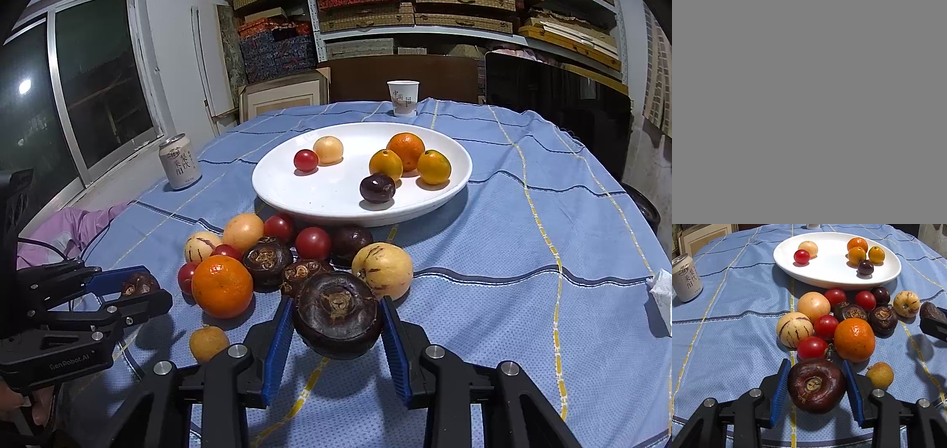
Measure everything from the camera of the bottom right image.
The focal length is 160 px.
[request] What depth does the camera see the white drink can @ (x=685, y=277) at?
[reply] The distance from the camera to the white drink can @ (x=685, y=277) is 21.7 centimeters.
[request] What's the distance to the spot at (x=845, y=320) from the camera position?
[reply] From where the picture was taken, the spot at (x=845, y=320) is about 15.2 centimeters away.
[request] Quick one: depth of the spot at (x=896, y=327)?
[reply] The photo places the spot at (x=896, y=327) at a depth of 19.4 centimeters.
